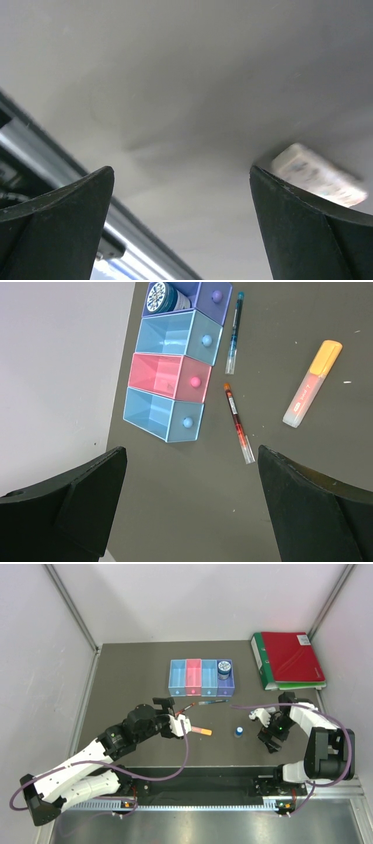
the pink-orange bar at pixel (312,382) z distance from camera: 12 inches
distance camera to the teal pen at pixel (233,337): 15 inches
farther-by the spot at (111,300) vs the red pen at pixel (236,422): 10 inches
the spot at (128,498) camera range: 24 inches
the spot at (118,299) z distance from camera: 25 inches
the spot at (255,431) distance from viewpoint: 14 inches
